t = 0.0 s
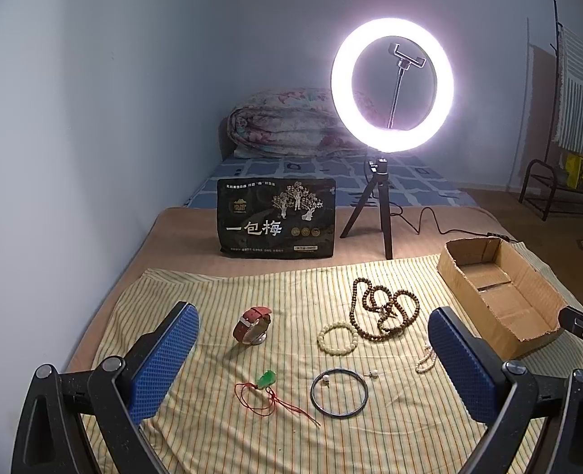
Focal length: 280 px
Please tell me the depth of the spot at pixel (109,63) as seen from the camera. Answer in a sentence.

I'd estimate 15.1 inches.

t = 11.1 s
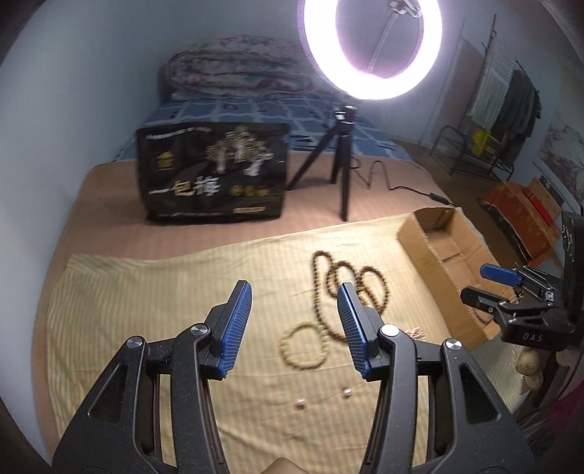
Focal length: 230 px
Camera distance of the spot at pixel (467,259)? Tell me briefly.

14.5 inches, roughly.

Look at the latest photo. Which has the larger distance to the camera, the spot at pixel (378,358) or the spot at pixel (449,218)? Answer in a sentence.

The farther one is the spot at pixel (449,218).

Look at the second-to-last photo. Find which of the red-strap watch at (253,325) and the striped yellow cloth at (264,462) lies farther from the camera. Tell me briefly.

The red-strap watch.

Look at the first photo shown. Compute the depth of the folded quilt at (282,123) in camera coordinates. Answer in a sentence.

The depth is 47.1 inches.

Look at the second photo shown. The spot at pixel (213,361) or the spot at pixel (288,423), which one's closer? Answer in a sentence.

The spot at pixel (213,361) is closest.

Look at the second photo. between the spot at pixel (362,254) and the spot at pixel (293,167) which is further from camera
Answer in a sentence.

The spot at pixel (293,167) is further.

